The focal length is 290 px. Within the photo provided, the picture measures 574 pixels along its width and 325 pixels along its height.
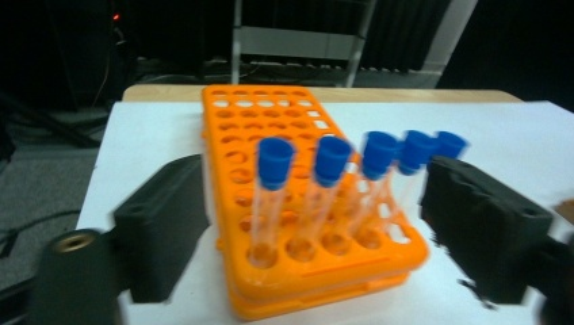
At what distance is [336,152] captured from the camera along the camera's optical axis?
5.08 inches

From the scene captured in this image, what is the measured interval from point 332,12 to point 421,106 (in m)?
1.75

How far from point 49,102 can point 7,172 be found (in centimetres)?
29.9

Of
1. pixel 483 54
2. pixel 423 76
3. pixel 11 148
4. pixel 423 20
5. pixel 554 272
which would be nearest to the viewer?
pixel 554 272

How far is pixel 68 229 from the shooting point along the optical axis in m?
0.92

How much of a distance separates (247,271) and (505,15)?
1.49 meters

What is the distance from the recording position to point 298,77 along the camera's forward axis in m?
2.13

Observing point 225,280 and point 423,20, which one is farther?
point 423,20

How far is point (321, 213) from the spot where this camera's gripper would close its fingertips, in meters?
0.04

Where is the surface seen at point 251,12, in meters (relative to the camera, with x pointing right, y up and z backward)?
(-0.219, 0.915, -1.783)

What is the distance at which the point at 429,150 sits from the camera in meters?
0.14

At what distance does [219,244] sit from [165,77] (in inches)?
73.53

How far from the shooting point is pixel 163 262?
69 millimetres

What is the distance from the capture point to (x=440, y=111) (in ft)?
1.59

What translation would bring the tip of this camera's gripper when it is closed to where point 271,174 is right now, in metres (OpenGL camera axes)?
(-0.016, 0.003, -0.010)

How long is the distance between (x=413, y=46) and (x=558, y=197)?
243.4cm

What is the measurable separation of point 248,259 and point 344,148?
0.270 feet

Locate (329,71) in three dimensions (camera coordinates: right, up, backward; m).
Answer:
(0.336, 0.727, -2.321)

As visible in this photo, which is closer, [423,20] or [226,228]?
[226,228]

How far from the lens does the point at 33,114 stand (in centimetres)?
110.0

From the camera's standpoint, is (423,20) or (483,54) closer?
(483,54)

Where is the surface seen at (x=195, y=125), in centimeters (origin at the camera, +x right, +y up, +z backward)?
(-10.7, 4.4, -34.2)

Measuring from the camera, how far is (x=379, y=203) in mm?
169

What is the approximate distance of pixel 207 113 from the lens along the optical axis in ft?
0.91

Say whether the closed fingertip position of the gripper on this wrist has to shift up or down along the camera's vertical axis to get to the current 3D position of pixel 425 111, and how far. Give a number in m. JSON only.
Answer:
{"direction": "up", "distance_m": 0.091}

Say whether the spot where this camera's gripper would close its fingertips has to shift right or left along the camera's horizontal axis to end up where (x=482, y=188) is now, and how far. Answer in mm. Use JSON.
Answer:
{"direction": "right", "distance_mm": 40}

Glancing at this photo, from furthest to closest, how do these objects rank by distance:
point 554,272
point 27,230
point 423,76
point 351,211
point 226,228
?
point 423,76, point 27,230, point 226,228, point 351,211, point 554,272
